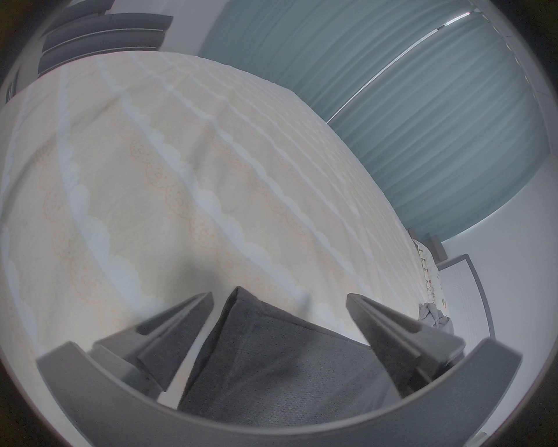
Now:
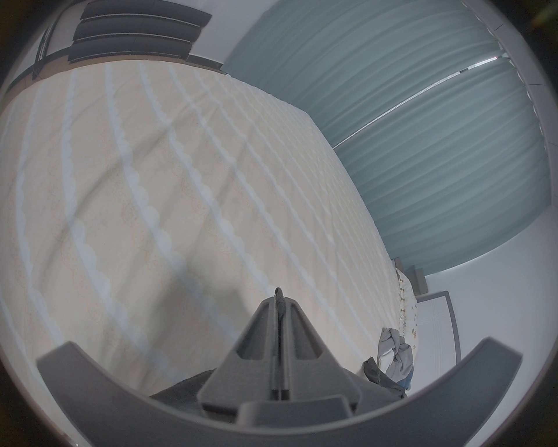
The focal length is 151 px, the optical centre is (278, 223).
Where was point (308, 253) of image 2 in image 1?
[336, 230]
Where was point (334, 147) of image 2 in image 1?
[327, 121]
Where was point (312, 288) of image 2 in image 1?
[353, 276]
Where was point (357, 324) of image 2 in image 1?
[401, 308]
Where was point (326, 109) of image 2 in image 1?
[310, 85]
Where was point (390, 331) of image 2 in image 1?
[427, 306]
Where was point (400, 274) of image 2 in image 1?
[418, 244]
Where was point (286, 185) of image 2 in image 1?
[288, 148]
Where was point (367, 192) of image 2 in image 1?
[369, 163]
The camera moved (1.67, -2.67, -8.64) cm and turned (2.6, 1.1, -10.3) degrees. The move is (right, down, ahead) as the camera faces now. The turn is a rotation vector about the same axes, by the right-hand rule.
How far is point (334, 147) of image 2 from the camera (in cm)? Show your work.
Match in image 1: (327, 121)
Lens distortion: too large to triangulate
Depth by eye ≈ 121.5 cm
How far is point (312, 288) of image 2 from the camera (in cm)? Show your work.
Match in image 1: (353, 276)
Lens distortion: too large to triangulate
Depth by eye ≈ 26.7 cm
